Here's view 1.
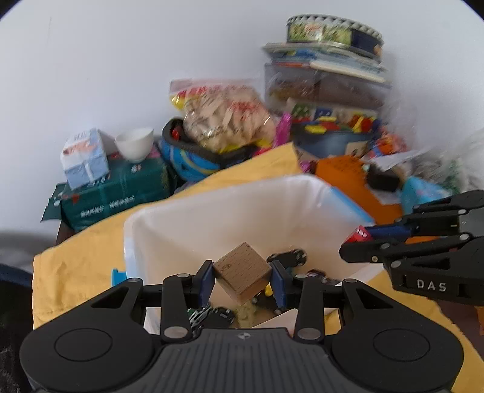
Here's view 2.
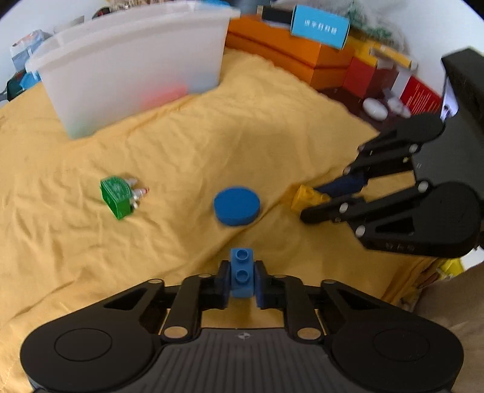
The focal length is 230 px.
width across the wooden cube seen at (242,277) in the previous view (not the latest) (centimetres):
3.4
